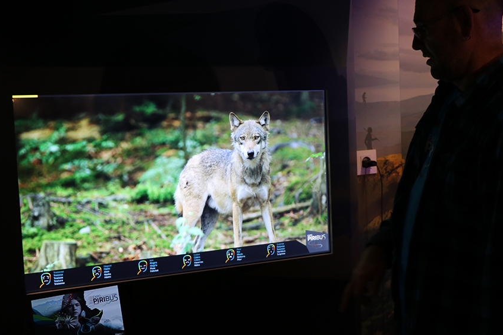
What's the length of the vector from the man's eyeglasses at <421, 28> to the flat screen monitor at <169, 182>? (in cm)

79.3 centimeters

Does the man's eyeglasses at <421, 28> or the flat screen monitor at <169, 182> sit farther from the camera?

the flat screen monitor

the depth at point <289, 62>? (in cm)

145.9 centimeters

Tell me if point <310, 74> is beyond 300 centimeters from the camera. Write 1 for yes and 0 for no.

0

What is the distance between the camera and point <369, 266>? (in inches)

41.9 inches

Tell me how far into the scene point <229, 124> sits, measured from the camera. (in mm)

1419 millimeters

